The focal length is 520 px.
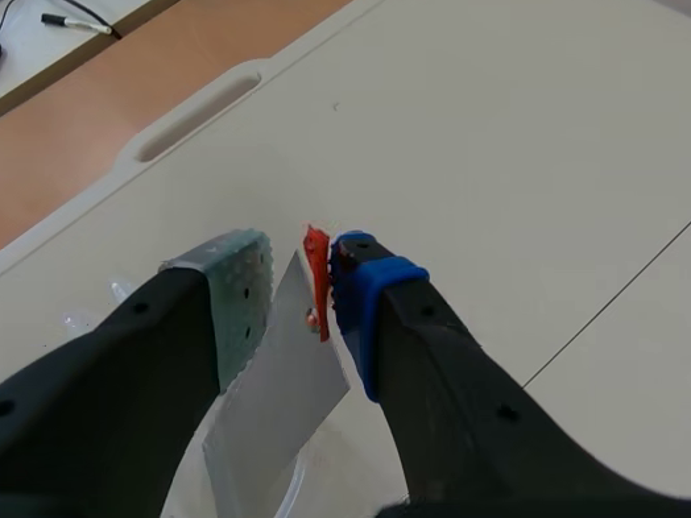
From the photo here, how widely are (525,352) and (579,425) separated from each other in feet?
0.128

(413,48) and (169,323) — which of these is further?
(413,48)

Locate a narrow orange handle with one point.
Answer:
(317, 282)

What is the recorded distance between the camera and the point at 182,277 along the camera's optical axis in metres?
0.101

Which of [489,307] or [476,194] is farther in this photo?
[476,194]

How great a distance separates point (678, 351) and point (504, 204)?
0.360 feet

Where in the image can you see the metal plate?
(277, 426)

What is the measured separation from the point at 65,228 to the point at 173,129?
0.099m

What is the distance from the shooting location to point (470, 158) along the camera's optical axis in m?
0.303

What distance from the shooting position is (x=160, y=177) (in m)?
0.335

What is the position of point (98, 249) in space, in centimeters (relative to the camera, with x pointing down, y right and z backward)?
(-0.6, -15.3, -31.8)

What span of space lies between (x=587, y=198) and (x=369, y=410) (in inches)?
6.41

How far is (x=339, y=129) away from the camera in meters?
0.328

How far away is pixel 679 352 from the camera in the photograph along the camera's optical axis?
0.238 metres

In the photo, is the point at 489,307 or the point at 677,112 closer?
the point at 489,307

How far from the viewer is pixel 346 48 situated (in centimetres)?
35.9

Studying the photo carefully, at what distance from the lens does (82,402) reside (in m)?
0.071

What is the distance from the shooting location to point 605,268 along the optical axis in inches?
10.26

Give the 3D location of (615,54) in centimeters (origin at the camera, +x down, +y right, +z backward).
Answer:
(-13.0, 17.1, -31.8)
